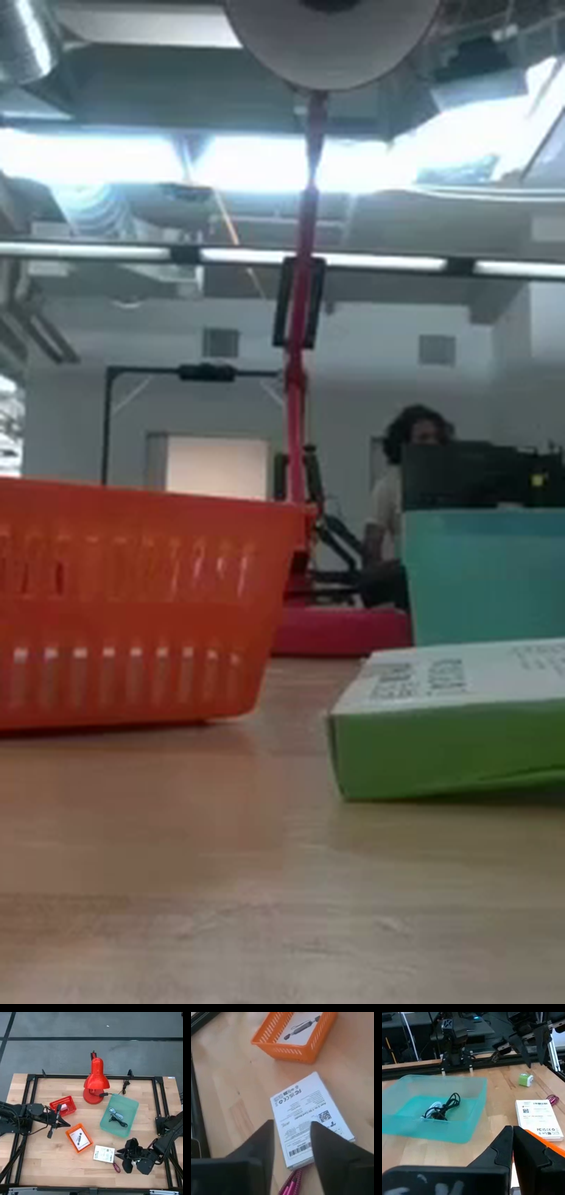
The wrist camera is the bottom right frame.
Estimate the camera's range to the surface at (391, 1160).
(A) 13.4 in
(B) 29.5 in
(A) 13.4 in
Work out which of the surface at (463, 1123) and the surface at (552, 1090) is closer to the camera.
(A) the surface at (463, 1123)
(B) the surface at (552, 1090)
(A) the surface at (463, 1123)
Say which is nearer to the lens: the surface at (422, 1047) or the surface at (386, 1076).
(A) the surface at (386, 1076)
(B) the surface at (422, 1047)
(A) the surface at (386, 1076)
